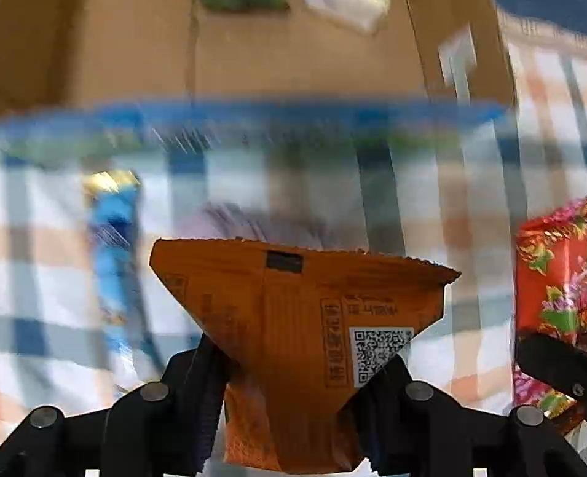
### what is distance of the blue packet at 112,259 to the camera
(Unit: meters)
0.251 metres

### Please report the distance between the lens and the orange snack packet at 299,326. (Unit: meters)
0.089 metres

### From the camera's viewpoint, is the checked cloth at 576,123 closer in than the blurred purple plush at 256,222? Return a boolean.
False

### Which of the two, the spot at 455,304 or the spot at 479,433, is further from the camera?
The spot at 455,304

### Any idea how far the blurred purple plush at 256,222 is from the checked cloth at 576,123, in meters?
0.375 metres

